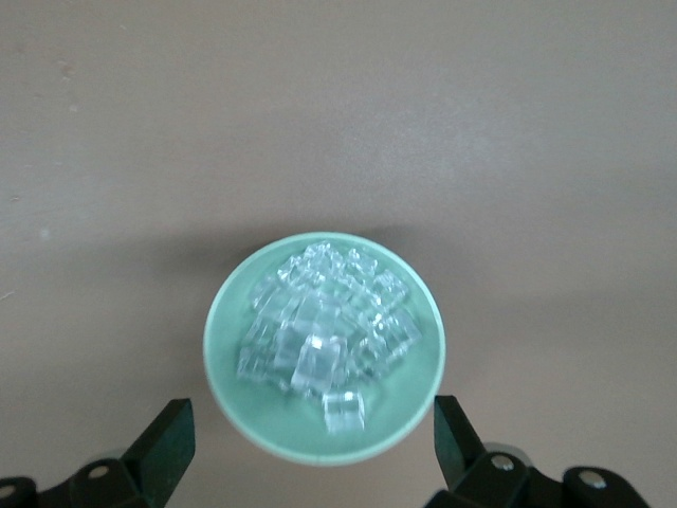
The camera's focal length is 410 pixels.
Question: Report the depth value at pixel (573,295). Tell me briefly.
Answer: Estimated at 10.5 inches.

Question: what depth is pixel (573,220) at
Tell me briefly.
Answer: Around 10.3 inches.

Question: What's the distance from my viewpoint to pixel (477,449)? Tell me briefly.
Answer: Roughly 4.5 inches from the viewpoint.

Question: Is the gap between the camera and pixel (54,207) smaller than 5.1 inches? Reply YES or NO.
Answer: NO.

